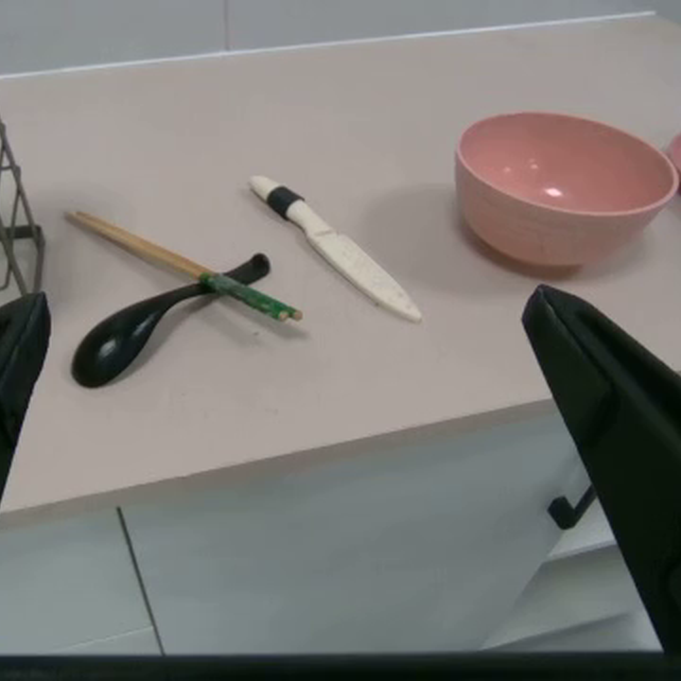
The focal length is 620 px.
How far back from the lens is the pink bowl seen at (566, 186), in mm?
493 millimetres
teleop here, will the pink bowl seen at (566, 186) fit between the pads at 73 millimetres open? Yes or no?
no
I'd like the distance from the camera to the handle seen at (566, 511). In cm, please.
51.5 centimetres
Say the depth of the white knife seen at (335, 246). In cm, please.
46.5 centimetres
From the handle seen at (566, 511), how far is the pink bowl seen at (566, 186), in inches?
10.5 inches
